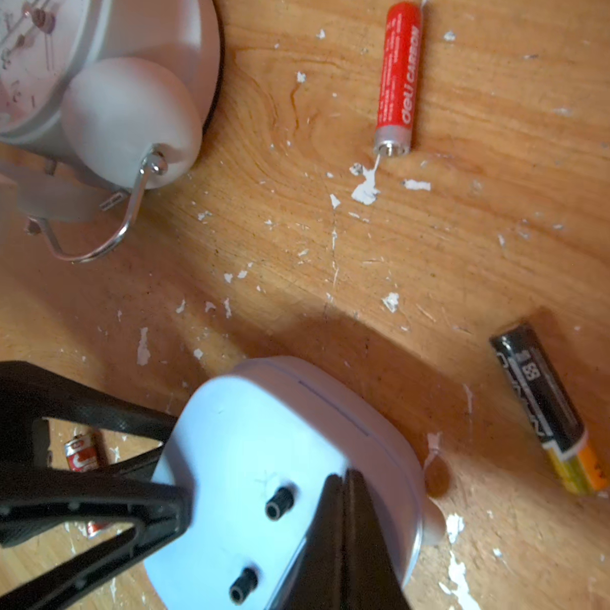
**Which direction, as seen by the camera, would carry the black battery at pixel x=550, y=407 toward the red battery at pixel x=395, y=80 rather than away from it: right or left?**
left

**In the image, which direction should the red battery at pixel x=395, y=80 be nudged to increase its distance from the black battery at pixel x=550, y=407, right or left?**
left

